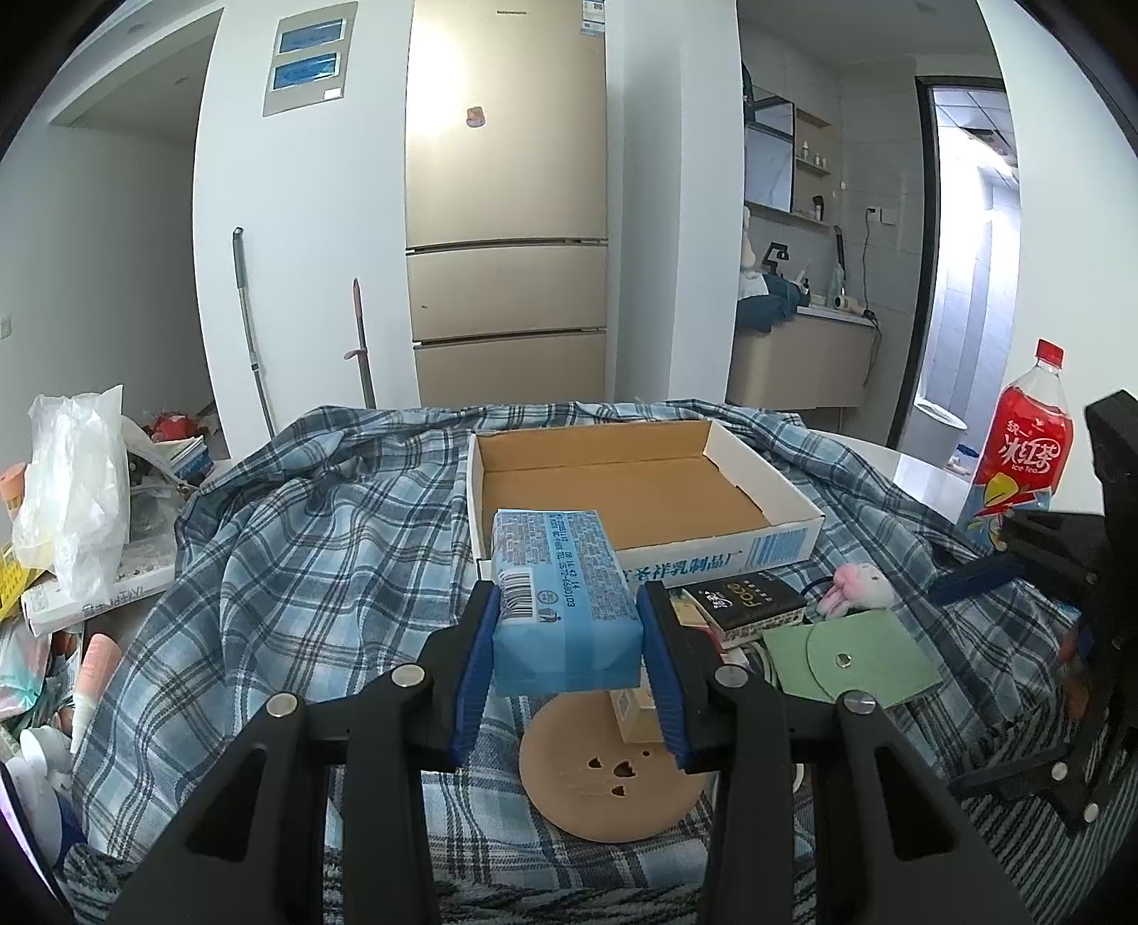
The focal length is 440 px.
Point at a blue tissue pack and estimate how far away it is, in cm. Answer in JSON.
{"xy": [567, 630], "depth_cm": 10.9}
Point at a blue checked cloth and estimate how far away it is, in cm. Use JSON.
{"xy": [321, 560], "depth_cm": 28.6}
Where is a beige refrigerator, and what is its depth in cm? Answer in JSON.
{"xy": [507, 235], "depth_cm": 96.3}
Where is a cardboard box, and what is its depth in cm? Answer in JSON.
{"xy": [689, 505], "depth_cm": 36.1}
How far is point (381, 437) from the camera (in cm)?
40.1
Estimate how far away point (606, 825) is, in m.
0.130
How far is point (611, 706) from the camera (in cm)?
17.9
